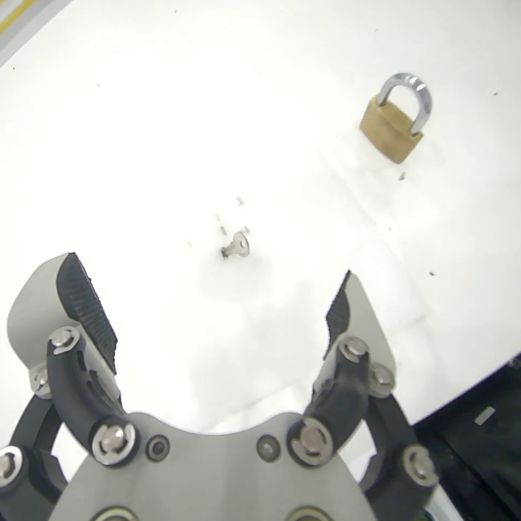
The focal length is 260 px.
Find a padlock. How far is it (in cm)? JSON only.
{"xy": [389, 129], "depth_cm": 17.9}
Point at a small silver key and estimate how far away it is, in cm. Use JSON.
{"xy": [239, 247], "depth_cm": 21.0}
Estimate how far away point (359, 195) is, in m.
0.201
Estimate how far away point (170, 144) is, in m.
0.248
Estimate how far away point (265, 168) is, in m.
0.222
